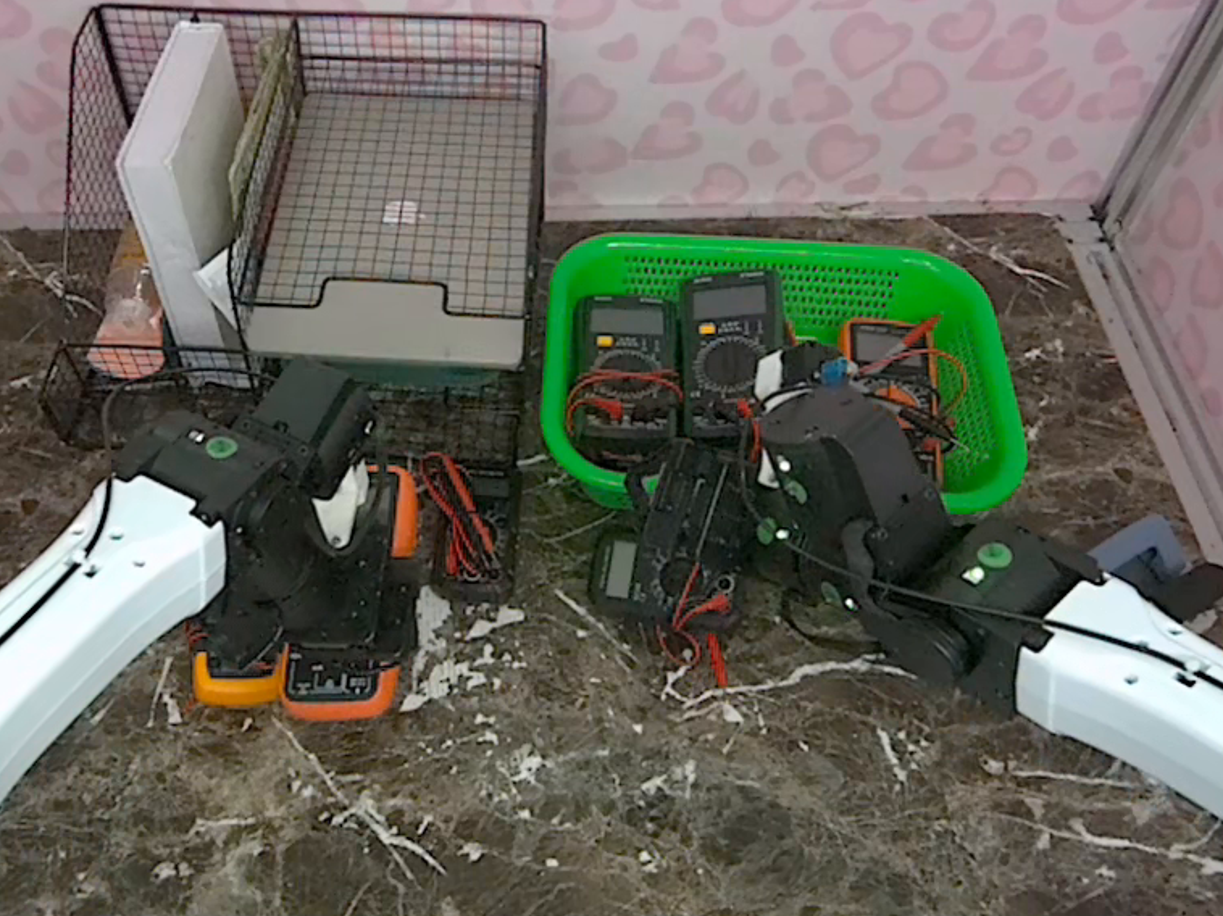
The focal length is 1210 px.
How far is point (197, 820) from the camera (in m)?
0.863
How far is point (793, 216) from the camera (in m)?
1.240
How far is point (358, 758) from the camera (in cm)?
88.8
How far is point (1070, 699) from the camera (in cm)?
52.9
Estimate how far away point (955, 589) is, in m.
0.569
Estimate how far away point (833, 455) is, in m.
0.600
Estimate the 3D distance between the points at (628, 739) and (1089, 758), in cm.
33.5
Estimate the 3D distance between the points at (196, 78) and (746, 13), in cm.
49.2
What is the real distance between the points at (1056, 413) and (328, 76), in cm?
72.1
